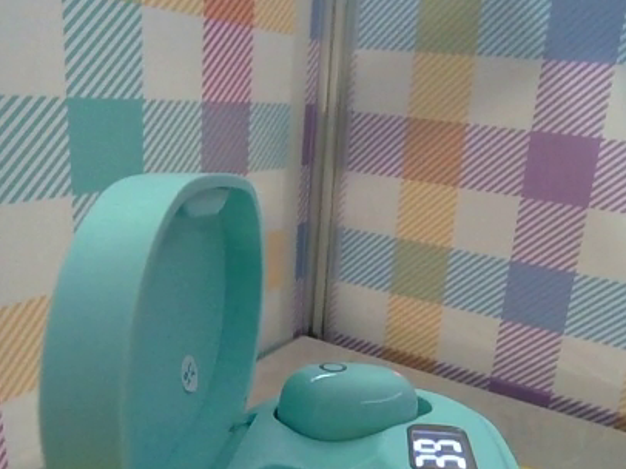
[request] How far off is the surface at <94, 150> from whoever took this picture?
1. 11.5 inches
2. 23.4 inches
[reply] 2.
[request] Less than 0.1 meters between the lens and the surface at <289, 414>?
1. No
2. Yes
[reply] 2.
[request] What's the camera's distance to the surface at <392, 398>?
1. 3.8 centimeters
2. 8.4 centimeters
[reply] 2.
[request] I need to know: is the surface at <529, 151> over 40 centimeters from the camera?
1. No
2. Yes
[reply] 2.
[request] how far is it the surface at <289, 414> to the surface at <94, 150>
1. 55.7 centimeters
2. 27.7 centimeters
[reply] 1.
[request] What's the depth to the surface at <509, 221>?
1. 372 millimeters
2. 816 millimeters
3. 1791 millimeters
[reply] 2.
